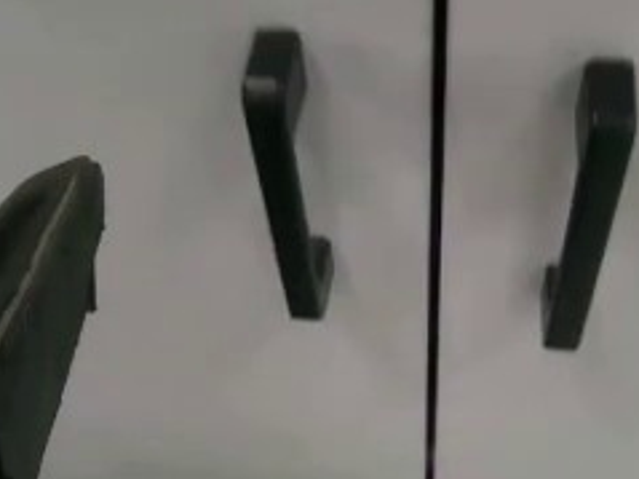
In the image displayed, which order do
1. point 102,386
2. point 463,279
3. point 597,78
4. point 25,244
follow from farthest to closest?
1. point 102,386
2. point 463,279
3. point 597,78
4. point 25,244

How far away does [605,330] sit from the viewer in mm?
282

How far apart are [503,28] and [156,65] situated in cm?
9.2

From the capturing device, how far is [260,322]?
1.025ft

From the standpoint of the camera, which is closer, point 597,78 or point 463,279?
point 597,78

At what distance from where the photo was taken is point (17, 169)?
0.904 ft

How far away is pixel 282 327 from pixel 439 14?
0.464 ft

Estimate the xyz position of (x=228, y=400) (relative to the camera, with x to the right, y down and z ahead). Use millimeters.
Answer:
(-36, 65, 362)

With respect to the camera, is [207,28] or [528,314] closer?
[207,28]

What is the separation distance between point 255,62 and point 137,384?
0.638 ft

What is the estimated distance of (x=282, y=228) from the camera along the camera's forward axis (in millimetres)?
225

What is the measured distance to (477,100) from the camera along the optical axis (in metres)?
0.223

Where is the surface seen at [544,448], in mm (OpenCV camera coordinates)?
(89, 83, 346)

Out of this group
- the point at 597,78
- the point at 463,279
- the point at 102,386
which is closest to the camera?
the point at 597,78

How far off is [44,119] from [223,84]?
0.058 meters

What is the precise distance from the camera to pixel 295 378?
0.338 meters

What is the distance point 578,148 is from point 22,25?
5.82 inches

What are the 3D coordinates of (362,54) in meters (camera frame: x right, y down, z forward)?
(0.011, -0.046, 0.219)

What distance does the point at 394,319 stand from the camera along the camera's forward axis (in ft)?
0.978

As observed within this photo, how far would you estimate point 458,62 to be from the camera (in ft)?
0.707

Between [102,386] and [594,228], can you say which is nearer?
[594,228]

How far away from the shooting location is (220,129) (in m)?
0.247

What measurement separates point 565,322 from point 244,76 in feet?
0.377
